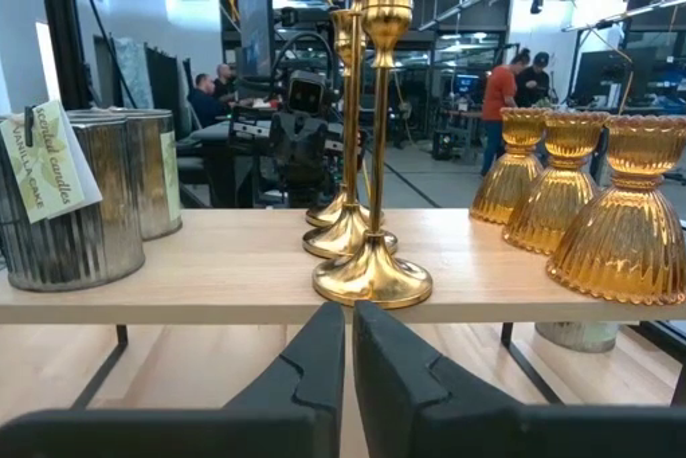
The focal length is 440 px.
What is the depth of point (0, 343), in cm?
46.3
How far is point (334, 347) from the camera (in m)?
0.078
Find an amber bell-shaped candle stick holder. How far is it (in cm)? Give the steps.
Position in the image: (620, 255)
Edges: (618, 300), (627, 117)
Size in pixels = √((627 − 618)² + (300 − 117)²) = 183 px
Real size ≈ 9.6 cm
Distance = focal length × real size / size in pixels = 440 × 9.6 / 183 = 23.1 cm
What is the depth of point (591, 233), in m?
0.245
